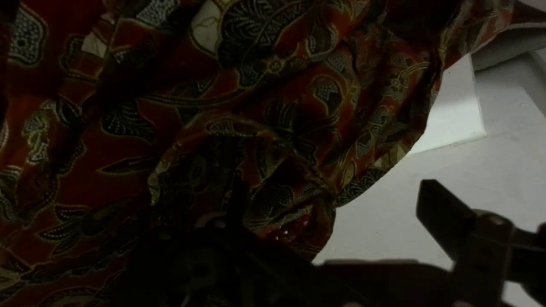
From the lens, the spot at (118, 111) is about 16 cm away.
Comparing how far the spot at (521, 30) and the spot at (305, 185) are from the camera, the farther is the spot at (521, 30).
For the spot at (226, 59) versus the spot at (320, 284), closer to the camera is the spot at (320, 284).
The spot at (387, 256) is at a depth of 42 cm.
Relative to the camera, the spot at (63, 28) sits at a depth of 14 cm.
